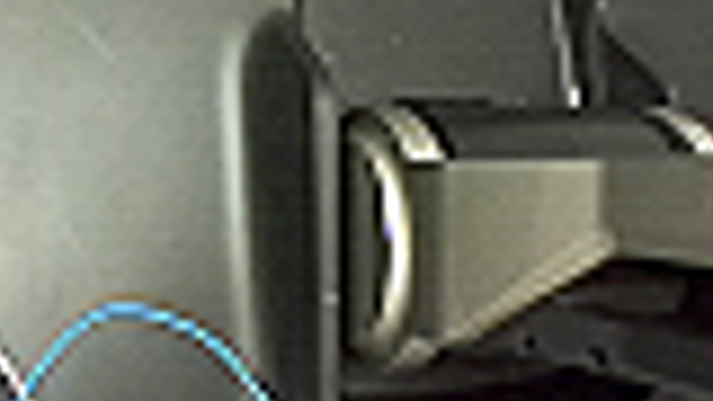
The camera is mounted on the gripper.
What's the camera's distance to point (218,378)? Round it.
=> 39 centimeters
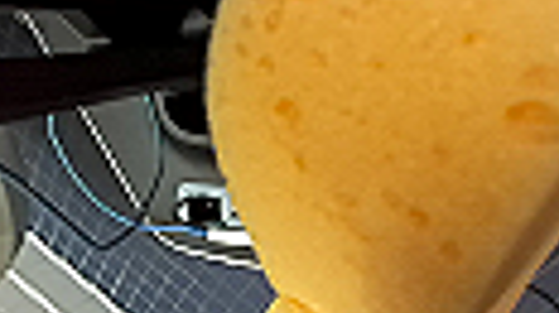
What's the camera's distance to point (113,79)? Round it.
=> 17 centimeters
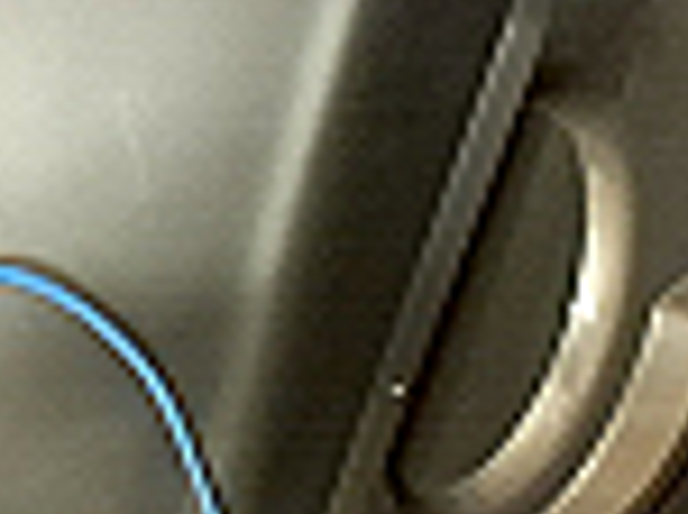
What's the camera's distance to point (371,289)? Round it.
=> 21 centimeters
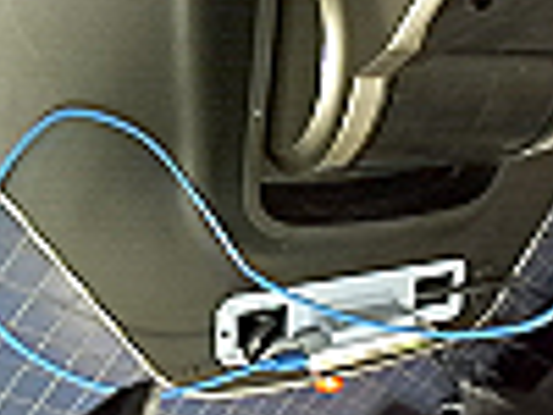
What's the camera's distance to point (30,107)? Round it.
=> 25 centimeters
